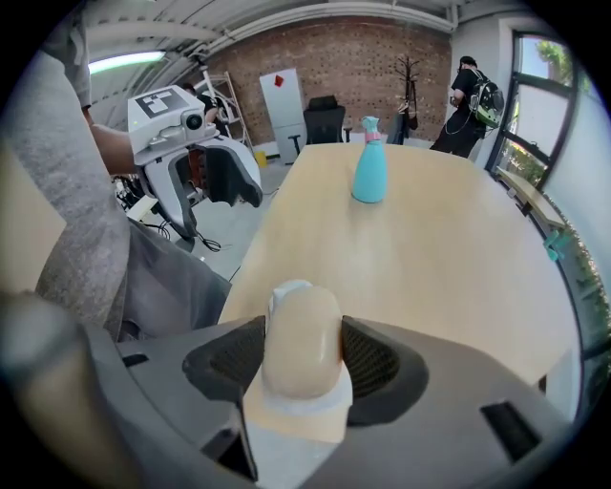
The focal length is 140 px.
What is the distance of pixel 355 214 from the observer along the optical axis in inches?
13.27

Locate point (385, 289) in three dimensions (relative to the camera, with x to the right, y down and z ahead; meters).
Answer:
(0.136, 0.071, 0.217)

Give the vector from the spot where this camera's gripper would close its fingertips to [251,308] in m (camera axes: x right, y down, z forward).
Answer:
(-0.083, 0.053, 0.129)

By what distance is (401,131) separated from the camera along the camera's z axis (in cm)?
172.6

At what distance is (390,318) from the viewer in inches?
7.43

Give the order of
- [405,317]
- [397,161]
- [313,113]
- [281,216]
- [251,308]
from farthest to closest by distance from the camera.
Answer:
[313,113] → [397,161] → [281,216] → [251,308] → [405,317]

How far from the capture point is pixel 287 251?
30.0cm

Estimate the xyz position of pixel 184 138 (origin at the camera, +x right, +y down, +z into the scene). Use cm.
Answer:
(-13.5, -12.3, 11.3)

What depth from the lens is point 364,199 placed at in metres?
0.33

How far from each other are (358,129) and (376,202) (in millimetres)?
2855

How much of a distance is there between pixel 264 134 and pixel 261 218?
2.09 metres

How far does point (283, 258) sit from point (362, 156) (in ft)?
0.93

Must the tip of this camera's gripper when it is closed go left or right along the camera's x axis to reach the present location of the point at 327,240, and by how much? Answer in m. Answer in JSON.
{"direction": "right", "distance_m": 0.059}

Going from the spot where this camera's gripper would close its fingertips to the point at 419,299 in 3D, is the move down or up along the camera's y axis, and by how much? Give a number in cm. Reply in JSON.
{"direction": "down", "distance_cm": 3.3}

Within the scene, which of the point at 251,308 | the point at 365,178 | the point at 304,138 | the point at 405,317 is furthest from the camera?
the point at 304,138

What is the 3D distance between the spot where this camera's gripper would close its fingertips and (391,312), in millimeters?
175

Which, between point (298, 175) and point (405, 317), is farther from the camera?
point (298, 175)

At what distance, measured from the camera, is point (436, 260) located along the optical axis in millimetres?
226

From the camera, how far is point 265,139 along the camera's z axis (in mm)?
2541

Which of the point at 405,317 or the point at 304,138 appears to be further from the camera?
the point at 304,138

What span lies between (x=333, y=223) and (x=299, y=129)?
2377 millimetres

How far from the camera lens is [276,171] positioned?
2452mm

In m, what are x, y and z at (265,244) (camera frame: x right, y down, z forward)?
(-0.085, -0.008, 0.323)

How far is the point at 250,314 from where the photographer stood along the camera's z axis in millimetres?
228

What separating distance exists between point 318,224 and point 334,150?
1.754 feet

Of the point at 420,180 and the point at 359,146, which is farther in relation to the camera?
the point at 359,146

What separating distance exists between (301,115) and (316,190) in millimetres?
2200
